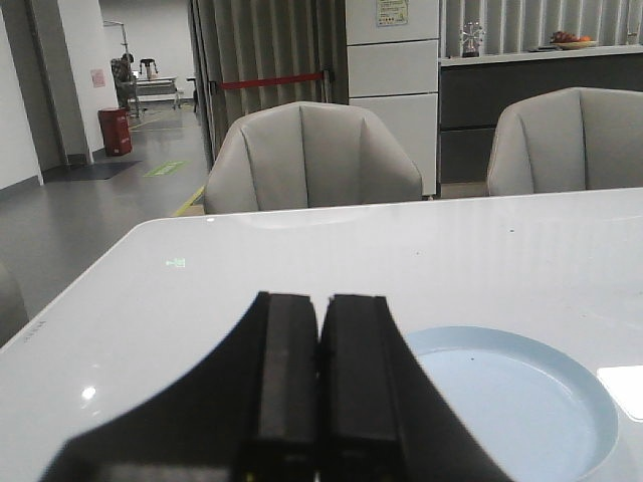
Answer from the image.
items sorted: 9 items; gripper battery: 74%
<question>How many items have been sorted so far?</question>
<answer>So far, 9 items have been sorted.</answer>
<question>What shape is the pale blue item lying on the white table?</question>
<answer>Round or oval</answer>
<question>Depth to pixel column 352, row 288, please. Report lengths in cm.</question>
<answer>57.9</answer>
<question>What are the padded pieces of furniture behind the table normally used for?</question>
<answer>Sitting on</answer>
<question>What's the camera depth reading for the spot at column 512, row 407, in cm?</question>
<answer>37.5</answer>
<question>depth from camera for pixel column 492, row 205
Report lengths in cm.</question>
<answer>84.4</answer>
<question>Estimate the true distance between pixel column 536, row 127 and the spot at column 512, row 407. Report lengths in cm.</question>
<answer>81.0</answer>
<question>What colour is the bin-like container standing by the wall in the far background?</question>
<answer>Red</answer>
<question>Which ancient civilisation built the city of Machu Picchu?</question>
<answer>The Inca</answer>
